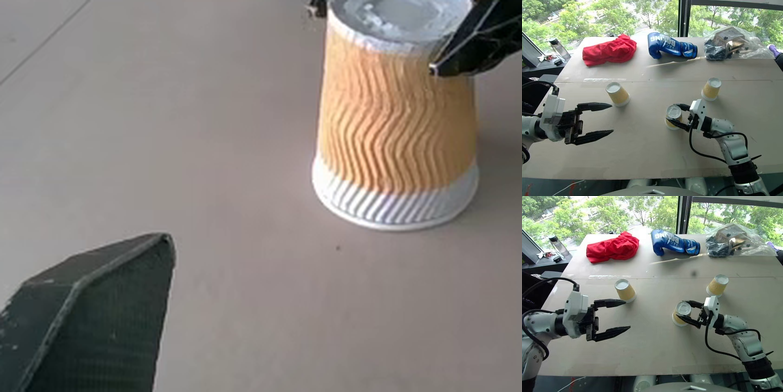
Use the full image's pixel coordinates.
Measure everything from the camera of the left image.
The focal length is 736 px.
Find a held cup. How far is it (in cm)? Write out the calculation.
Location: (397, 108)
Endpoints: (320, 99), (474, 99)
Span in the image = 474 - 320 = 154 px
Actual span: about 5.9 cm
Depth = focal length * actual span / span in the image = 736 * 5.9 / 154 = 28.2 cm
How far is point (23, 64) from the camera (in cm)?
38.1
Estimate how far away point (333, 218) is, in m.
0.31
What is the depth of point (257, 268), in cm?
29.0
